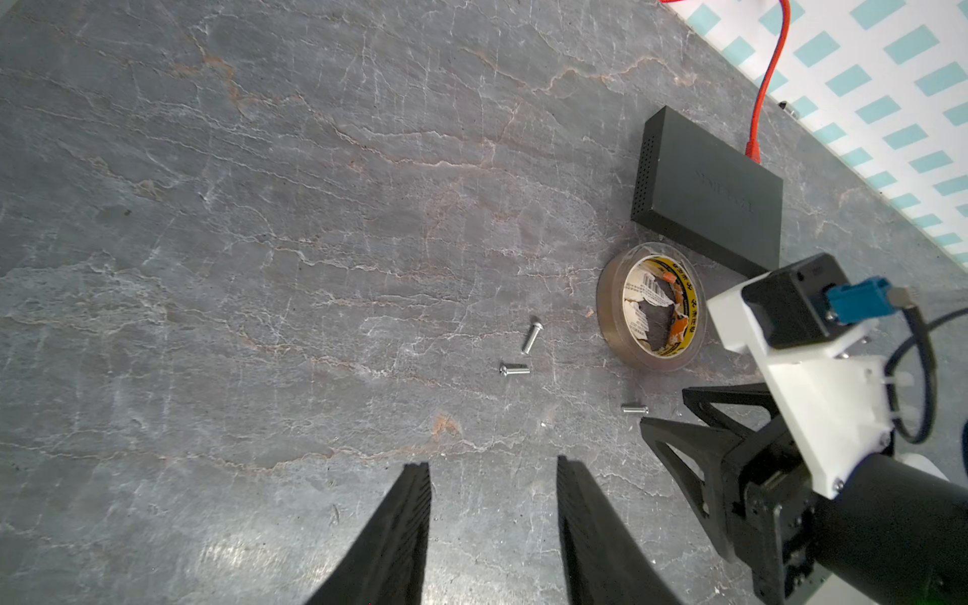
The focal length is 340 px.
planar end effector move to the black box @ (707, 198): right by 19.8 centimeters, then up by 2.2 centimeters
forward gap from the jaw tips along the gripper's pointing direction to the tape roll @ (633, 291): 18.8 centimeters
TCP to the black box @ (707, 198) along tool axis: 24.6 centimeters
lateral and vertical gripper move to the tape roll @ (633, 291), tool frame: right by 12.0 centimeters, then down by 3.6 centimeters
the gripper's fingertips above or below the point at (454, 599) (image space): above
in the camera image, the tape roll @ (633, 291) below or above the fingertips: above
